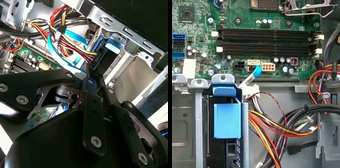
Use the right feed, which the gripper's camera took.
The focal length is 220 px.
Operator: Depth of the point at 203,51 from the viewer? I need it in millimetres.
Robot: 301 mm
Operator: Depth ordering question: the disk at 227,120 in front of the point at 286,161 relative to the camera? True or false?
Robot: true
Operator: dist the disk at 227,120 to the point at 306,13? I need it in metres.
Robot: 0.232 m
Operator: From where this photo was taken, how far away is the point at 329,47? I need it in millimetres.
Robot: 346 mm
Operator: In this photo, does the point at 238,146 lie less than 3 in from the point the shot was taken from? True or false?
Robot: false
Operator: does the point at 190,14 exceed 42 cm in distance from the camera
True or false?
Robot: false
